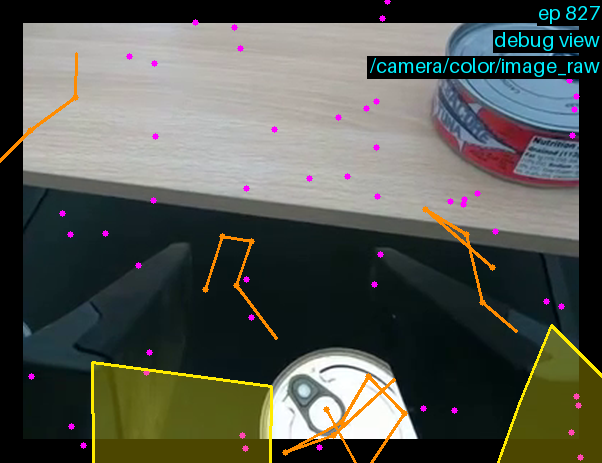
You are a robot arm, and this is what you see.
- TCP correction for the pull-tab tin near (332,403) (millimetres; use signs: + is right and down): [38, 139]
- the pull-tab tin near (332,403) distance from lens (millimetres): 244
